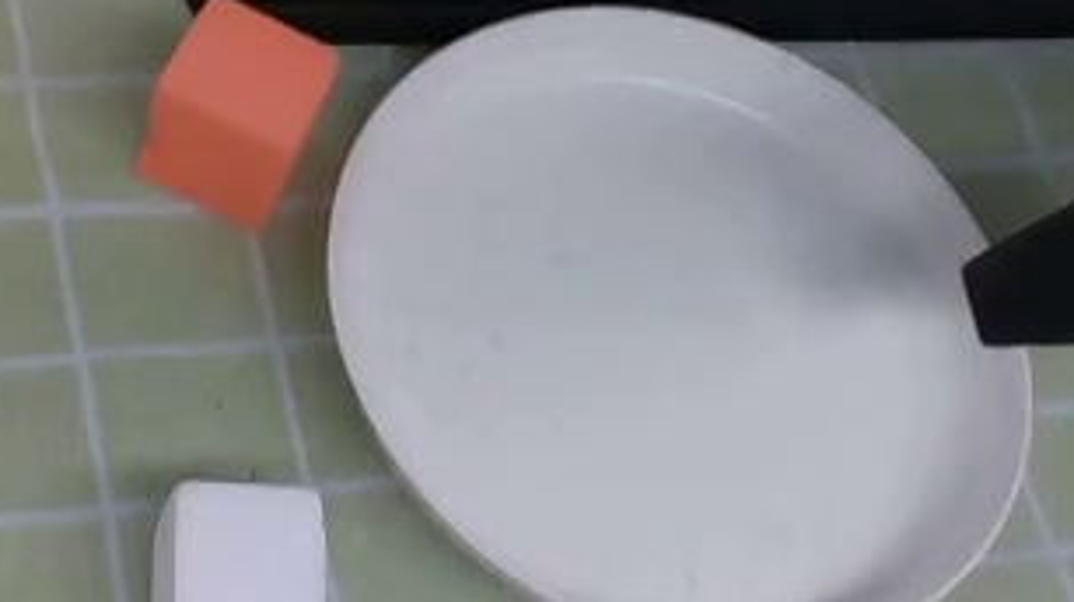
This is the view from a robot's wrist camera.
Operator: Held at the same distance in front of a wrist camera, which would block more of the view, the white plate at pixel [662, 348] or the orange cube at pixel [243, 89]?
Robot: The white plate
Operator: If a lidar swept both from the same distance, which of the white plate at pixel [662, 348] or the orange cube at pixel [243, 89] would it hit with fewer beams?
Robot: The orange cube
